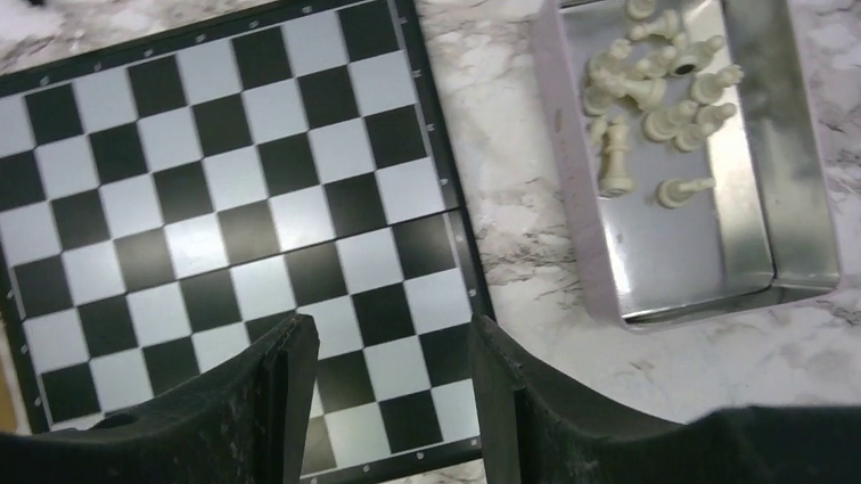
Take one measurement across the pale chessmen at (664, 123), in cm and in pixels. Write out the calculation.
Real size ≈ 3.3 cm
Edges: (643, 131), (696, 113)
Size in pixels = √((696 − 643)² + (131 − 113)²) = 56 px
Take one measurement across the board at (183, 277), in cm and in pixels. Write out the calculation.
Real size ≈ 27.5 cm
Edges: (7, 323), (462, 207)
Size in pixels = √((462 − 7)² + (323 − 207)²) = 470 px
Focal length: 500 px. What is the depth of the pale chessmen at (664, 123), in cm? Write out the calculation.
Depth = focal length × real size / size in pixels = 500 × 3.3 / 56 = 29.5 cm
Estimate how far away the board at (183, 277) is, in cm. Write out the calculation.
Depth = focal length × real size / size in pixels = 500 × 27.5 / 470 = 29.3 cm
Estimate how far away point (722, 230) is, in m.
0.293
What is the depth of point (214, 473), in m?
0.070
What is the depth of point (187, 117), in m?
0.284
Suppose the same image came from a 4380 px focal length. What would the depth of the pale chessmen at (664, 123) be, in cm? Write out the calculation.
Depth = focal length × real size / size in pixels = 4380 × 3.3 / 56 = 258.1 cm
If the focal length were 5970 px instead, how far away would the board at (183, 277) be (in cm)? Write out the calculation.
Depth = focal length × real size / size in pixels = 5970 × 27.5 / 470 = 349.3 cm
